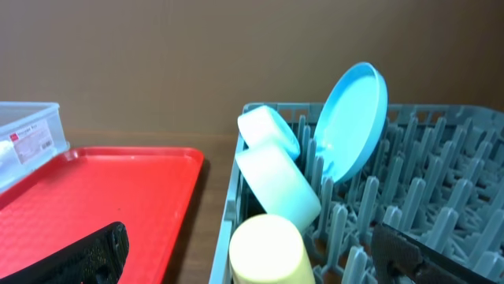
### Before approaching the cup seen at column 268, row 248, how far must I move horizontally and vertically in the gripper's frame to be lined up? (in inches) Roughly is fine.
1 in to the right and 3 in down

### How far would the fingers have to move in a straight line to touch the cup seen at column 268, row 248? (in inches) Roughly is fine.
4 in

